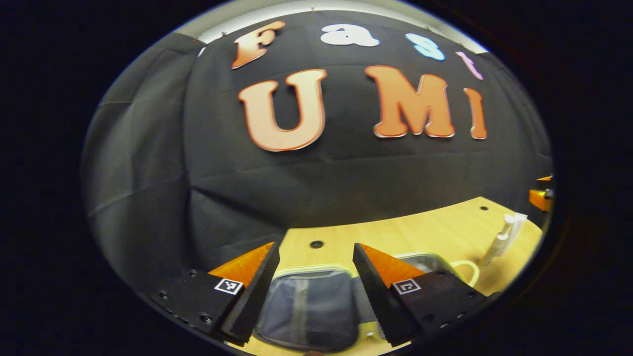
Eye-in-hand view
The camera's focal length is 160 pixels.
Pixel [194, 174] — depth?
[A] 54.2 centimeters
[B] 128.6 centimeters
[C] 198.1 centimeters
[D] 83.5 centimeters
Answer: A
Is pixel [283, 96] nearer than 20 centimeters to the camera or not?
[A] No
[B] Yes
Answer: A
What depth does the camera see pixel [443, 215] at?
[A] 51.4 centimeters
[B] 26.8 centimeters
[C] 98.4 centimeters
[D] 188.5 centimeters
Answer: A
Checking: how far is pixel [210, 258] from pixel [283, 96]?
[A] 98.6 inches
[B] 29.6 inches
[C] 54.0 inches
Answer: B
